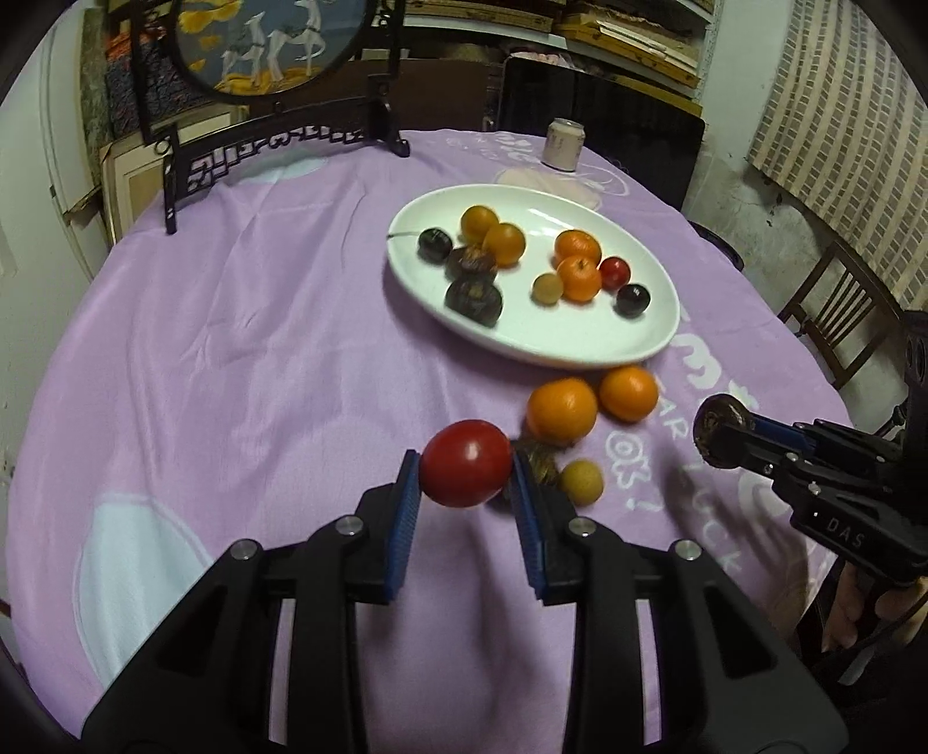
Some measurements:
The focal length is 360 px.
How far is it from the white plate at (568, 333) over to the red tomato at (465, 464)? 18.3 cm
How wide should I open the fingers to get around the red tomato at (465, 464)? 2.8 cm
When you look at this picture and think about how far things are from the camera, which would you say is nearer, the red tomato at (465, 464) or the dark wrinkled fruit at (471, 297)? The red tomato
How far does the white plate lie from the point of view of this shot? 25.9 cm
